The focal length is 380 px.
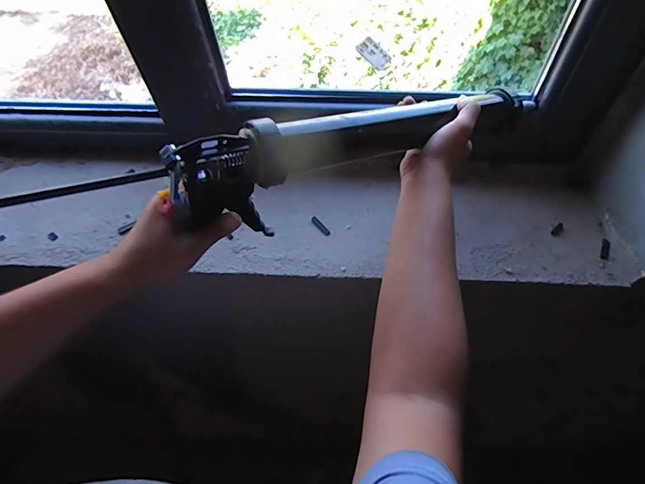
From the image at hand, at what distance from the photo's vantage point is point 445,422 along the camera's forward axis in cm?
31.5

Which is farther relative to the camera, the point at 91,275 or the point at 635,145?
the point at 635,145

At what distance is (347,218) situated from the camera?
607 mm

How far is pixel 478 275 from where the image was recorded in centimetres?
53.9

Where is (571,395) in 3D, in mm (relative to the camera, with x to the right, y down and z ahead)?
(1326, 817, 1912)

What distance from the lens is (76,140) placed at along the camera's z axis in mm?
684

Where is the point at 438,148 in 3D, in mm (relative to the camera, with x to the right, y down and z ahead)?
(137, -109, 435)

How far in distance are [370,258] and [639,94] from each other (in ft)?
1.450

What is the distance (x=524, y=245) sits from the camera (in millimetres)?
563

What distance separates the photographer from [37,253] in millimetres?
609

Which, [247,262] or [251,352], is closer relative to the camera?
[247,262]

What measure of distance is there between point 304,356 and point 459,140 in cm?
87.2

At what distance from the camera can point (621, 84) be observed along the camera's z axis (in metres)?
0.516

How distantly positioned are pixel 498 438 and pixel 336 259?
2.197m

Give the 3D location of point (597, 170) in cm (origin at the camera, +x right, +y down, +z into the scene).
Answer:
(44.4, -11.6, 57.5)

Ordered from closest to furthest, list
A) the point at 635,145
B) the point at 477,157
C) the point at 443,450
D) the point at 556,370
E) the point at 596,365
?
the point at 443,450 < the point at 635,145 < the point at 477,157 < the point at 596,365 < the point at 556,370

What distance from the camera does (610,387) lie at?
1.717m

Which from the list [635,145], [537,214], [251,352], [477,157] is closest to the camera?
[635,145]

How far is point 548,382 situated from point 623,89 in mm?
1944

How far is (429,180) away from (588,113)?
1.155ft

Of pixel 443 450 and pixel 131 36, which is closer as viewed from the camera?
pixel 443 450

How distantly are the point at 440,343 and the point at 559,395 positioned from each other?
6.889 feet

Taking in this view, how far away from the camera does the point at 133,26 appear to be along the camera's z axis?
0.524 m
